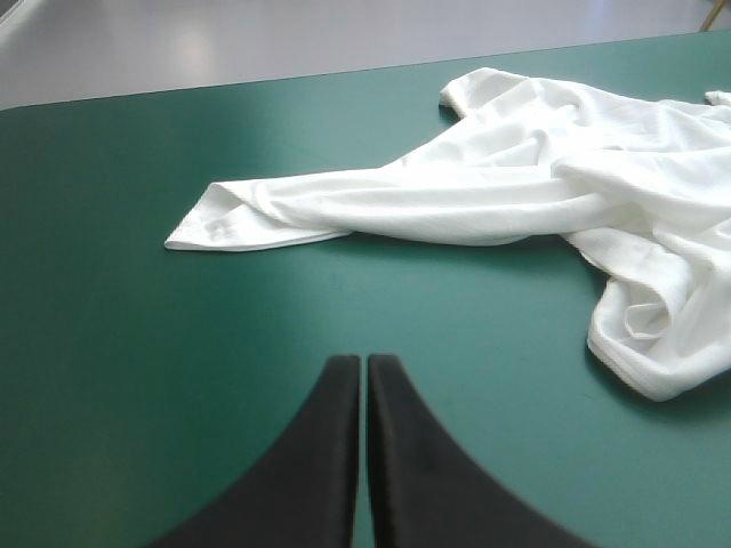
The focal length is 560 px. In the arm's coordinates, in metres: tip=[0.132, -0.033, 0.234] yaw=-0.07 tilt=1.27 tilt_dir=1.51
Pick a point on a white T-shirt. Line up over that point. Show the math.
White T-shirt: at (625, 176)
Where the gripper would land: below the image
Error right in the image ~ 0.183 m
Error up in the image ~ 0.264 m
Image right, in the arm's axes = (cos(yaw), sin(yaw)) = (cos(-0.07), sin(-0.07)) = (0.998, -0.070)
Image up, in the arm's axes = (-sin(yaw), cos(yaw)) = (0.070, 0.998)
Move = error right * image right + error up * image up = 0.183 * (0.998, -0.070) + 0.264 * (0.070, 0.998) = (0.201, 0.251) m
Goal = tip + move = (0.132, -0.033) + (0.201, 0.251) = (0.333, 0.218) m
Distance to move = sqrt(0.201**2 + 0.251**2) = 0.322 m
Already lined up (within 0.02 m)? 0.322 >= 0.02, so no
